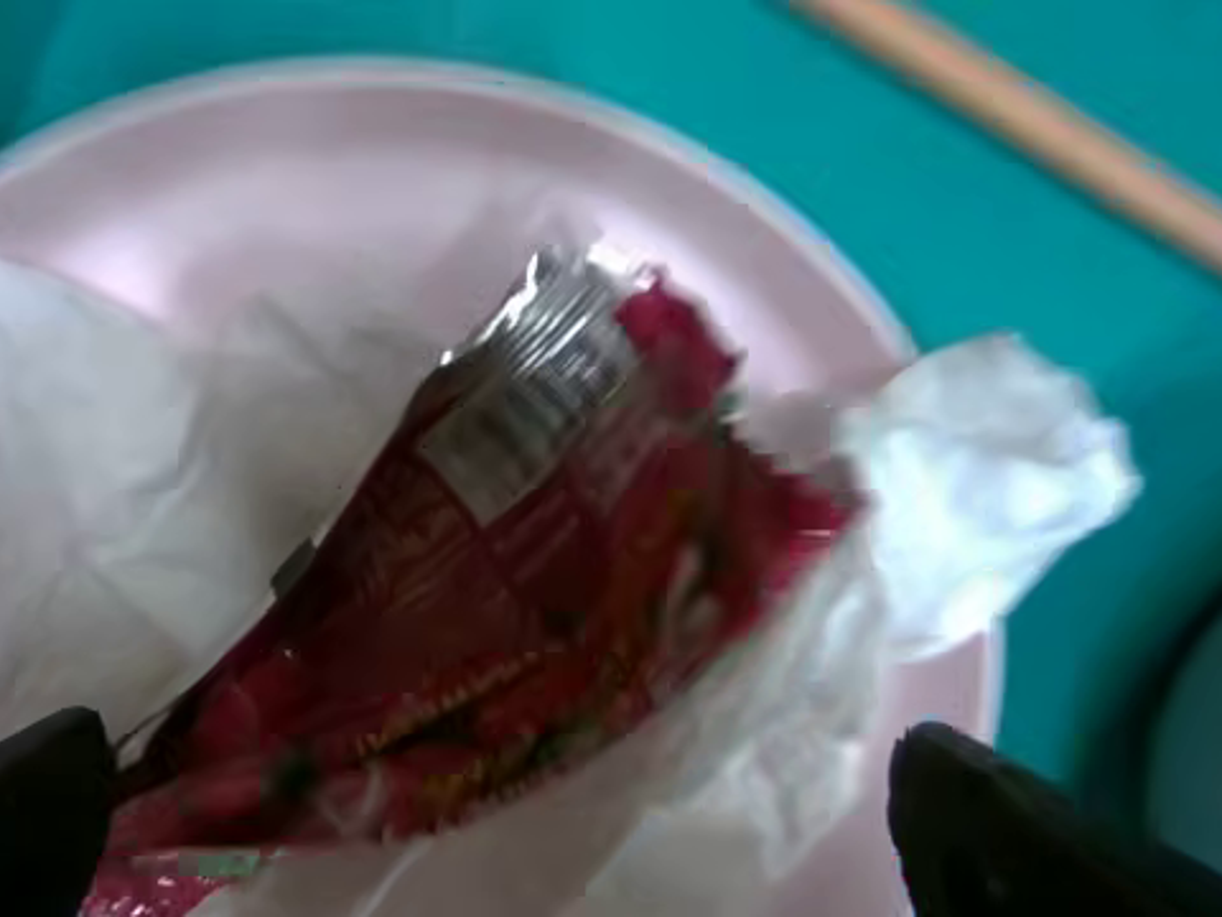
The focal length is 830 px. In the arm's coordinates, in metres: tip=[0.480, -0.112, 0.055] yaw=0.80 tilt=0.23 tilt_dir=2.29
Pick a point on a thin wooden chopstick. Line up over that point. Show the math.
Thin wooden chopstick: at (915, 47)
Spot straight below the gripper: (495, 576)
Offset right in the picture ~ 0.066 m
Offset up in the picture ~ 0.090 m
Picture right, in the arm's axes = (cos(yaw), sin(yaw)) = (cos(0.80), sin(0.80)) = (0.697, 0.717)
Picture up, in the arm's axes = (-sin(yaw), cos(yaw)) = (-0.717, 0.697)
Move = offset right * picture right + offset up * picture up = 0.066 * (0.697, 0.717) + 0.090 * (-0.717, 0.697) = (-0.019, 0.110) m
Target = tip + move = (0.480, -0.112) + (-0.019, 0.110) = (0.461, -0.002) m
Distance to move = sqrt((-0.019)**2 + 0.110**2) = 0.112 m
Lined up to begin with (within 0.02 m)? 0.112 >= 0.02, so no
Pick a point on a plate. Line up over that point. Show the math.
Plate: at (388, 166)
Spot straight below the gripper: (495, 576)
Offset right in the picture ~ -0.015 m
Offset up in the picture ~ 0.069 m
Picture right, in the arm's axes = (cos(yaw), sin(yaw)) = (cos(0.80), sin(0.80)) = (0.697, 0.717)
Picture up, in the arm's axes = (-sin(yaw), cos(yaw)) = (-0.717, 0.697)
Move = offset right * picture right + offset up * picture up = -0.015 * (0.697, 0.717) + 0.069 * (-0.717, 0.697) = (-0.060, 0.037) m
Target = tip + move = (0.480, -0.112) + (-0.060, 0.037) = (0.420, -0.075) m
Distance to move = sqrt((-0.060)**2 + 0.037**2) = 0.070 m
Lined up to begin with (within 0.02 m)? 0.070 >= 0.02, so no
